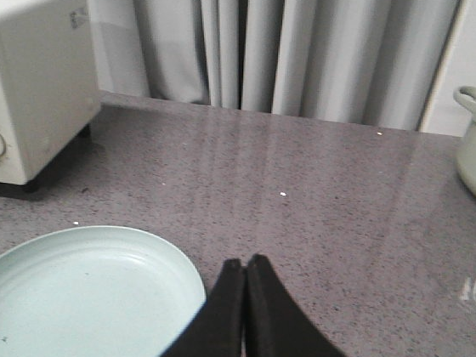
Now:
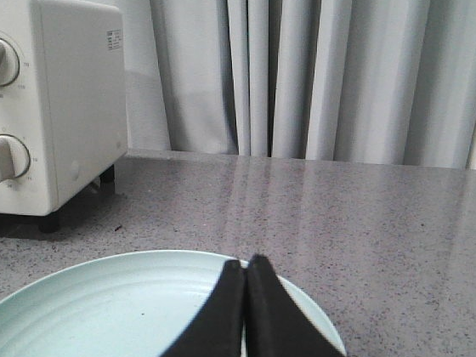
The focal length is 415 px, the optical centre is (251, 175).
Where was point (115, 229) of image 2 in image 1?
[81, 191]
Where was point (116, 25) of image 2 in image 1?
[80, 3]
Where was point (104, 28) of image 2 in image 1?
[65, 11]
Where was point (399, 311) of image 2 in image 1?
hidden
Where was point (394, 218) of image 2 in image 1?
[318, 187]
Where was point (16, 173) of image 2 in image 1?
out of view
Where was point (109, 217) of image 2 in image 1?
[79, 177]
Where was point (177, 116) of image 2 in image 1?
[154, 62]
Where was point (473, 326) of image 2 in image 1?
[326, 295]
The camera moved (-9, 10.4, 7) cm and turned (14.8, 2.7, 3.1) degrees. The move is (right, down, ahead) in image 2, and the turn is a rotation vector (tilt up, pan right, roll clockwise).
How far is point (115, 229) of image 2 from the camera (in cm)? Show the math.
Same point in image 1: (81, 191)
Lens distortion: small
Corrected for the turn = (81, 191) rotated by (-14.8, -2.7, -3.1) degrees = (53, 314)
Disparity in y = 314 - 229 = 85 px
Pixels from centre = 314 - 175 = 139 px
Depth = (focal length * move down - pixels from centre * move ahead) / disparity = (415 * 10.4 - 139 * 7) / 85 = (4316 - 973) / 85 = 3343 / 85 = 39.3 cm
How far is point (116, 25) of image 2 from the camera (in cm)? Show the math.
Same point in image 1: (80, 3)
Lens distortion: small
Corrected for the turn = (80, 3) rotated by (-14.8, -2.7, -3.1) degrees = (63, 126)
Disparity in y = 126 - 25 = 101 px
Pixels from centre = 126 - 175 = -49 px
Depth = (focal length * move down - pixels from centre * move ahead) / disparity = (415 * 10.4 - (-49) * 7) / 101 = (4316 - (-343)) / 101 = 4659 / 101 = 46.1 cm
